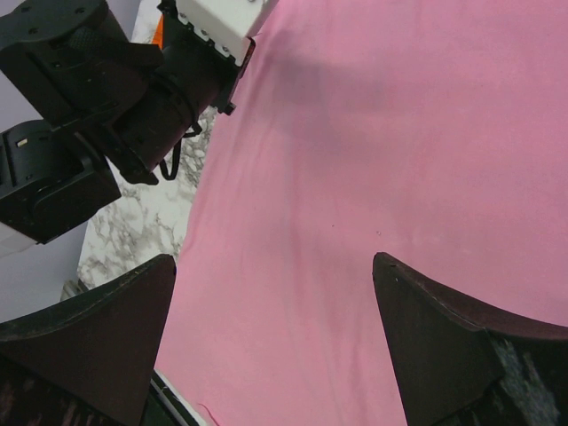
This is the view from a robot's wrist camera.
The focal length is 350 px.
Camera distance of the point at x=326, y=294? Answer: 348 mm.
Camera distance of the point at x=109, y=15? Answer: 202 mm.
Camera distance of the point at x=378, y=222? Answer: 321 mm.
Camera distance of the point at x=156, y=74? Answer: 262 mm.
Camera distance of the point at x=335, y=176? Answer: 355 mm.
Camera distance of the point at x=421, y=353? Answer: 96 mm.
Give me the range from the camera to the point at x=398, y=295. Answer: Roughly 114 mm from the viewpoint.
